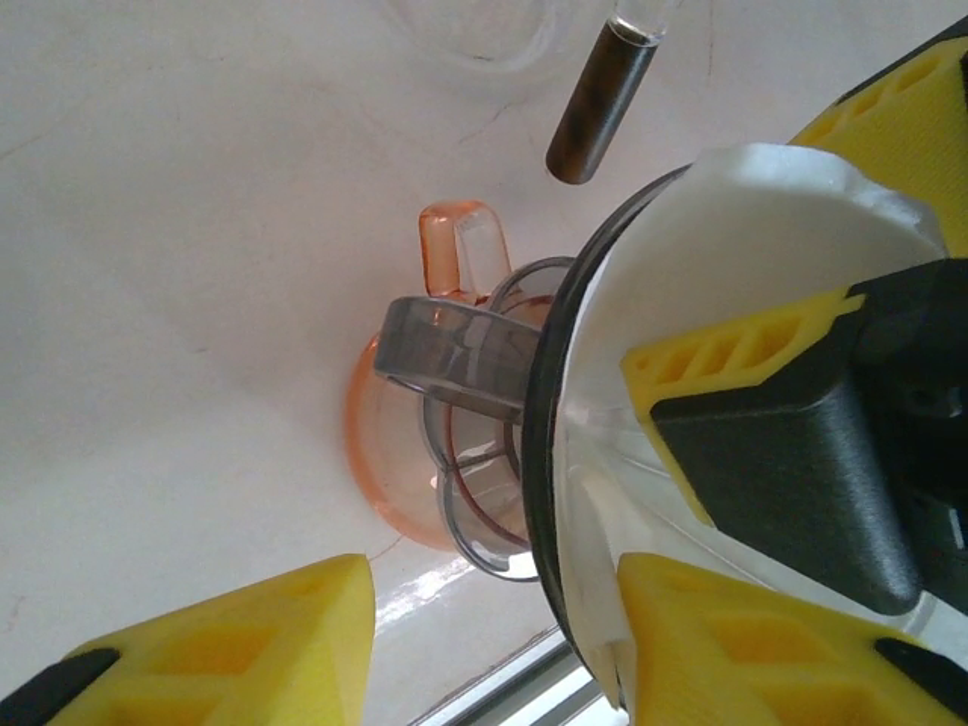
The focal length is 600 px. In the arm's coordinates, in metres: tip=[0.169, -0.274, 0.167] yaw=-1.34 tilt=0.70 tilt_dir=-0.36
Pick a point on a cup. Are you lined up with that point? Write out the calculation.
Cup: at (386, 454)
Spot straight below the gripper: (328, 496)
Offset right in the picture ≈ 0.021 m
Offset up in the picture ≈ 0.016 m
Picture right, in the arm's axes = (cos(yaw), sin(yaw)) = (cos(-1.34), sin(-1.34)) = (0.229, -0.973)
Picture up, in the arm's axes = (-sin(yaw), cos(yaw)) = (0.973, 0.229)
Move = offset right · picture right + offset up · picture up = 0.021 · (0.229, -0.973) + 0.016 · (0.973, 0.229) = (0.020, -0.017) m
New position = tip + move = (0.169, -0.274) + (0.020, -0.017) = (0.189, -0.291) m
Distance to move = √(0.020² + (-0.017)²) = 0.026 m
Lined up (within 0.02 m)? 0.026 ≥ 0.02, so no
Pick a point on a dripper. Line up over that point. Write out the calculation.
Dripper: at (454, 339)
Spot straight below the gripper: (328, 496)
Offset right in the picture ≈ -0.006 m (measured in the arm's xy plane; from this camera angle, the point appears right of the landing spot)
Offset up in the picture ≈ 0.038 m
Picture right, in the arm's axes = (cos(yaw), sin(yaw)) = (cos(-1.34), sin(-1.34)) = (0.229, -0.973)
Picture up, in the arm's axes = (-sin(yaw), cos(yaw)) = (0.973, 0.229)
Move = offset right · picture right + offset up · picture up = -0.006 · (0.229, -0.973) + 0.038 · (0.973, 0.229) = (0.036, 0.015) m
New position = tip + move = (0.169, -0.274) + (0.036, 0.015) = (0.205, -0.259) m
Distance to move = √(0.036² + 0.015²) = 0.039 m
Lined up already (within 0.02 m)? 0.039 ≥ 0.02, so no
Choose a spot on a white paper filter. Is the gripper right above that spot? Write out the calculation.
White paper filter: at (728, 244)
Spot straight below the gripper: (328, 496)
Offset right in the picture ≈ 0.046 m
Offset up in the picture ≈ 0.058 m
Picture right, in the arm's axes = (cos(yaw), sin(yaw)) = (cos(-1.34), sin(-1.34)) = (0.229, -0.973)
Picture up, in the arm's axes = (-sin(yaw), cos(yaw)) = (0.973, 0.229)
Move = offset right · picture right + offset up · picture up = 0.046 · (0.229, -0.973) + 0.058 · (0.973, 0.229) = (0.067, -0.031) m
New position = tip + move = (0.169, -0.274) + (0.067, -0.031) = (0.236, -0.305) m
Distance to move = √(0.067² + (-0.031)²) = 0.074 m
Lined up (within 0.02 m)? 0.074 ≥ 0.02, so no
